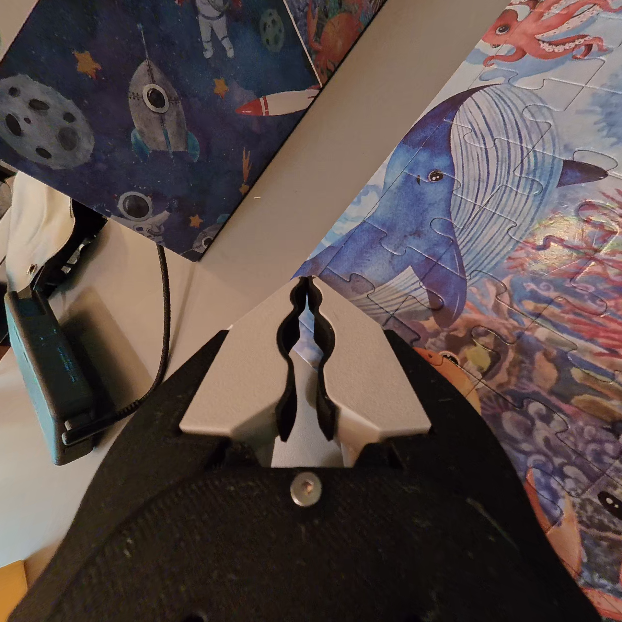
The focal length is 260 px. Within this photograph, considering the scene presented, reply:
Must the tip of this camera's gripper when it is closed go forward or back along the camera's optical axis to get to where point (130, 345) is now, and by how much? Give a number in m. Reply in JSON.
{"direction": "forward", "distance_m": 0.047}

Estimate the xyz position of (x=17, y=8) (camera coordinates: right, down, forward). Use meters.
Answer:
(-0.104, -0.108, 0.093)

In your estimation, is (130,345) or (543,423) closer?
(543,423)

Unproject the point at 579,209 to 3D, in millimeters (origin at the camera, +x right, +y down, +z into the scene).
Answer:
(117, -45, 114)

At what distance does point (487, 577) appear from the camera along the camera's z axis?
40 millimetres

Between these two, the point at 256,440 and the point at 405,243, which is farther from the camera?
the point at 405,243

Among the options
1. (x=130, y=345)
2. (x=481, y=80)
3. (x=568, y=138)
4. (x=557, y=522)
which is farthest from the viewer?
(x=130, y=345)

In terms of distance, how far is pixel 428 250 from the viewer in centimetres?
13.4

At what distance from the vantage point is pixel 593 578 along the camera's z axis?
0.091 meters

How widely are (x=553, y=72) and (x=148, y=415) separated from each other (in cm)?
22.5

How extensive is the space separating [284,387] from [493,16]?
0.229 meters

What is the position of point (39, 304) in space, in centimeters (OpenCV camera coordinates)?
(-21.2, -0.5, 20.3)

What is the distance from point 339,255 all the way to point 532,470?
0.420ft

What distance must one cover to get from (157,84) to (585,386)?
0.230 metres

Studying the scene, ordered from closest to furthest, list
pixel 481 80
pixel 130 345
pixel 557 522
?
pixel 557 522 → pixel 481 80 → pixel 130 345

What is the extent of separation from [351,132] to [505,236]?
0.111 meters

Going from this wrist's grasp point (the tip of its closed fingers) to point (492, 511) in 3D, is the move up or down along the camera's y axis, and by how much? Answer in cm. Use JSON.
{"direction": "down", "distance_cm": 5.3}

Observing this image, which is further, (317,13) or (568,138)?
(317,13)

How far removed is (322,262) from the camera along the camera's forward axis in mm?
154

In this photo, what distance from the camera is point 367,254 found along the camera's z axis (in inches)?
5.74

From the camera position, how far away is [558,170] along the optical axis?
12.0cm

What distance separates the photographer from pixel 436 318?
126 mm

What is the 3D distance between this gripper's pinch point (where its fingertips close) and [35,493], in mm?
272

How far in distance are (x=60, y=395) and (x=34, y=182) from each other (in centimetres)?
25.9

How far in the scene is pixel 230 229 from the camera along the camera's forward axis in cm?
18.7

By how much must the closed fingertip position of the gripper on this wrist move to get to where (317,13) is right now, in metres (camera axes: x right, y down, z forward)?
(0.004, -0.162, 0.002)

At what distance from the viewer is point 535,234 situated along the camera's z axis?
0.118 m
